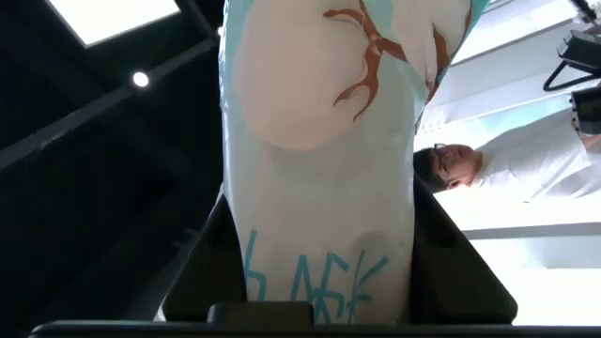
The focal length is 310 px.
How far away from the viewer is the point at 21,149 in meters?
1.747

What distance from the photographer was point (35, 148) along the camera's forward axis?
1.793 meters

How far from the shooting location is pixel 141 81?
216.5 centimetres

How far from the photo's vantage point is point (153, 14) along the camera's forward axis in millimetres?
2344

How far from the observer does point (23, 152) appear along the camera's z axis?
1760 millimetres

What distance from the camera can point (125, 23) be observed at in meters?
2.196

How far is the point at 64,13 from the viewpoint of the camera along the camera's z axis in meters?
1.926

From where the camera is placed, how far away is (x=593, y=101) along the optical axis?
339 millimetres
